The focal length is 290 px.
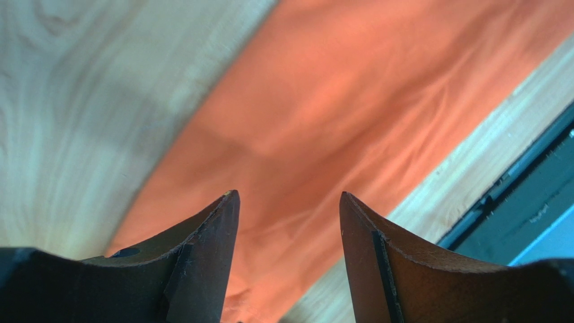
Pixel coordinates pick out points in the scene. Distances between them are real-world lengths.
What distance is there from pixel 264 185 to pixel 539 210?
0.350 metres

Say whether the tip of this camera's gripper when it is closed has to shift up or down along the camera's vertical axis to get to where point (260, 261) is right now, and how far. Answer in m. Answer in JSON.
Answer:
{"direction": "down", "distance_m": 0.068}

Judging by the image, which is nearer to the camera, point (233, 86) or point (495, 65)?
point (233, 86)

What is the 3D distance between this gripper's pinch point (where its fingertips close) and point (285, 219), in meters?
0.098

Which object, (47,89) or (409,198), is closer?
(47,89)

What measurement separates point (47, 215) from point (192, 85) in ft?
0.409

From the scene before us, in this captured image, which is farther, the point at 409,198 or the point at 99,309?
the point at 409,198

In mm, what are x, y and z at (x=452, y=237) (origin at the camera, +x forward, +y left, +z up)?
(339, -189, -86)

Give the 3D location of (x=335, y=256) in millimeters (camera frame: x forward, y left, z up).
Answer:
(287, -44, -91)

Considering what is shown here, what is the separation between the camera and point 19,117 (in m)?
0.152

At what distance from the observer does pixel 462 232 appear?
0.343 m

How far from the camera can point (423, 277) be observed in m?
0.057

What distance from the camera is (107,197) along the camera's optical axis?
188 millimetres

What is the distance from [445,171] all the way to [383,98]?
113 millimetres

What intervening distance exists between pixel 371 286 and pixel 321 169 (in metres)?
0.142

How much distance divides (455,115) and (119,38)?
247 millimetres

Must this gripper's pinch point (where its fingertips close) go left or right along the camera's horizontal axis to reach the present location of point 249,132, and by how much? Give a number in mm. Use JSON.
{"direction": "left", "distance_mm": 27}

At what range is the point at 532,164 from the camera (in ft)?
1.036

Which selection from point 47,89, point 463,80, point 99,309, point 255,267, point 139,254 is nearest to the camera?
point 99,309

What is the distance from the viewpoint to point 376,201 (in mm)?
266

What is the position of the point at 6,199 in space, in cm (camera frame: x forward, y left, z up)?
(17.0, 16.8, -2.1)

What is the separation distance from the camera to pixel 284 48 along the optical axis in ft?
0.578

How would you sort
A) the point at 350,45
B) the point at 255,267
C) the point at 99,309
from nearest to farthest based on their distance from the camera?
the point at 99,309 < the point at 350,45 < the point at 255,267

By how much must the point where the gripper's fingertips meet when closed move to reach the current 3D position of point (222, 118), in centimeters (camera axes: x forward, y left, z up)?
(3.7, 4.3, 4.8)

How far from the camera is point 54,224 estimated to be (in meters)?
0.186

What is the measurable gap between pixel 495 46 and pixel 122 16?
10.00 inches

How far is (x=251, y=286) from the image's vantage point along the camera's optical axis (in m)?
0.273
